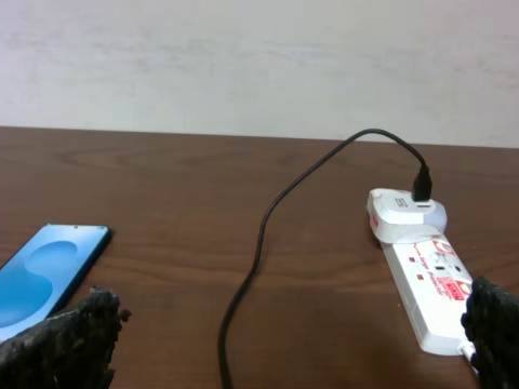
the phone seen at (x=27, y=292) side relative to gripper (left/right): left
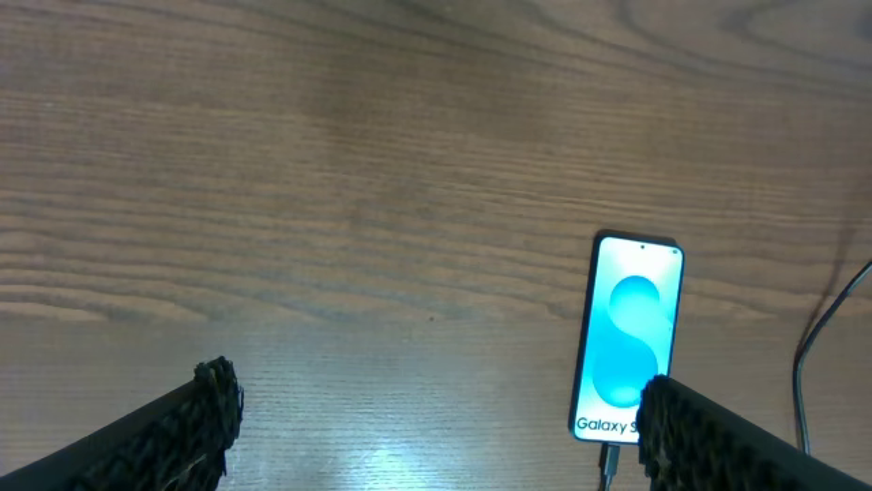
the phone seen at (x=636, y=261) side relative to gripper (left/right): right
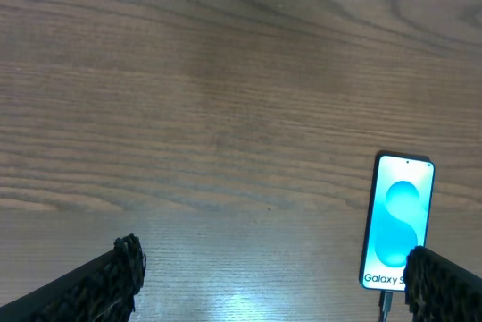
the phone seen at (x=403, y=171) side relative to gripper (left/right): right
